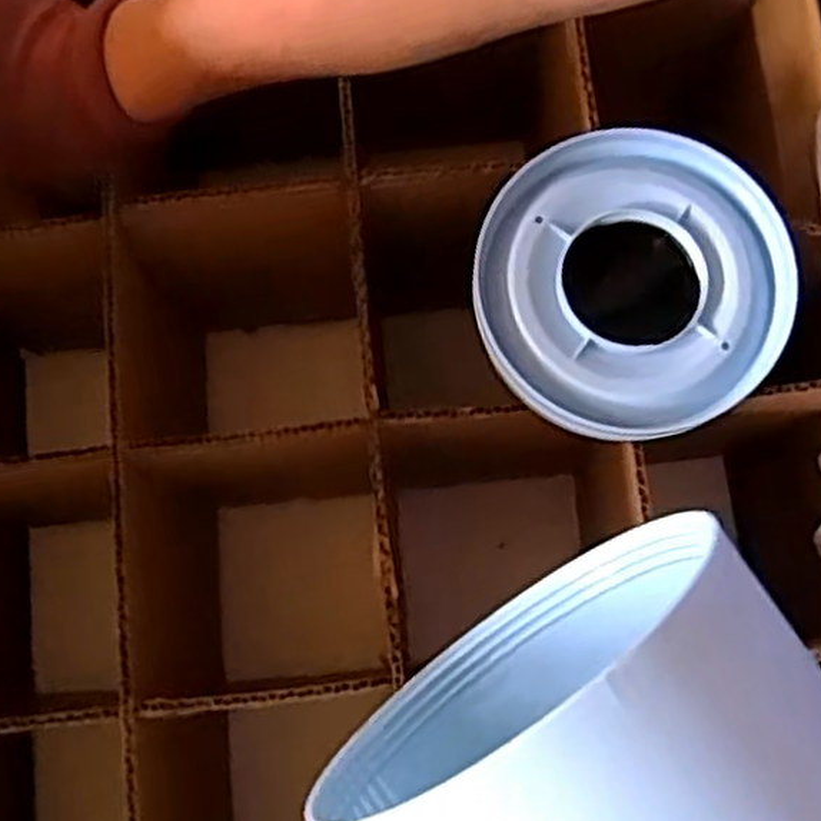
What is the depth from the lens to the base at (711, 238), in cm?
41.5
